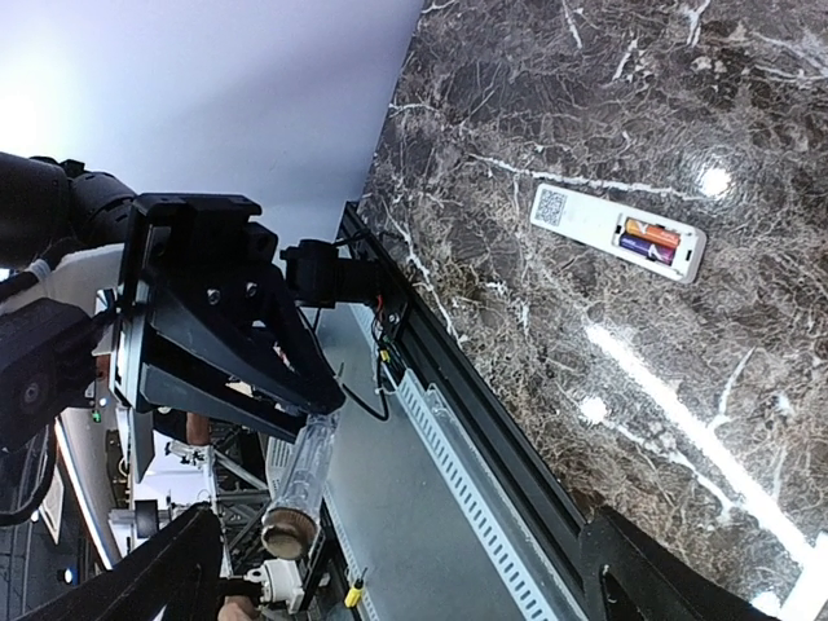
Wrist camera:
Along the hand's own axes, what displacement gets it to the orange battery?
right 16 cm; up 2 cm; forward 19 cm
